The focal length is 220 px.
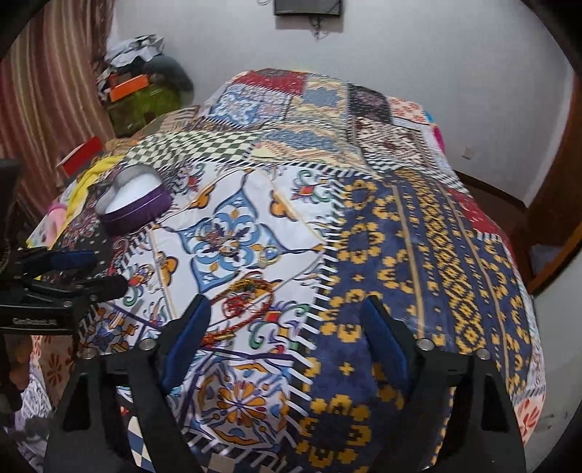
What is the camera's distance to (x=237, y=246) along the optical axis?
21.3 centimetres

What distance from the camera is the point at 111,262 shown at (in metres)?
0.191

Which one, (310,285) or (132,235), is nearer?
(310,285)

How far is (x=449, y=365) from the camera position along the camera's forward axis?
0.052 m

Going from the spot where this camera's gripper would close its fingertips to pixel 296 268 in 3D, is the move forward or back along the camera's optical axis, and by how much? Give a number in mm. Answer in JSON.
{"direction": "forward", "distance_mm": 57}

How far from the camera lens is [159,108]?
4.143 ft

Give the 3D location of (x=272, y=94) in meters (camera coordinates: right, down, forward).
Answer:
(-0.035, -0.453, 0.589)

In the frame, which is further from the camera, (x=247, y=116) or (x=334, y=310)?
(x=247, y=116)

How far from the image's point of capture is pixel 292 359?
0.112 m

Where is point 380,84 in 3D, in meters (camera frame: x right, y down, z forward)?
(0.611, -0.980, 1.066)

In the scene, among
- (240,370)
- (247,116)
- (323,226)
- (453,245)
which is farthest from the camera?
(247,116)

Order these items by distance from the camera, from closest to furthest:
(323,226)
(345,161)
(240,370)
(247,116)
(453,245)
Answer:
(240,370) → (453,245) → (323,226) → (345,161) → (247,116)

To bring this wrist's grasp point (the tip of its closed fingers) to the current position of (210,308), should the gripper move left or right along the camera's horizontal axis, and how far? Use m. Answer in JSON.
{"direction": "left", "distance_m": 0.038}

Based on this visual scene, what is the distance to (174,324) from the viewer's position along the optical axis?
80mm

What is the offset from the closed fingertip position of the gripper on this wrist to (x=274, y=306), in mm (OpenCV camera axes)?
(-7, 12, 32)

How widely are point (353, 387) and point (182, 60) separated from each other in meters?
1.972

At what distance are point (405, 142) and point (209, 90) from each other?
153.6cm

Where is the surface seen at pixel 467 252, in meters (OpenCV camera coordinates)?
(0.154, 0.010, 0.141)

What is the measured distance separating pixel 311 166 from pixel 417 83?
1.404m

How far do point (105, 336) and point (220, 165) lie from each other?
22.4 centimetres

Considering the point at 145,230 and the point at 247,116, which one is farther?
the point at 247,116

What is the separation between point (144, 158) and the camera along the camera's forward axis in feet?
1.033

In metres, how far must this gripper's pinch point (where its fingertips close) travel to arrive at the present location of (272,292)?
0.045

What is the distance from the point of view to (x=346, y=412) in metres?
0.083

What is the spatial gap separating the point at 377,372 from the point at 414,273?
7.1 centimetres

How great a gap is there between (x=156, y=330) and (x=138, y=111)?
1.630 meters

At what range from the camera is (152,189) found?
0.234m
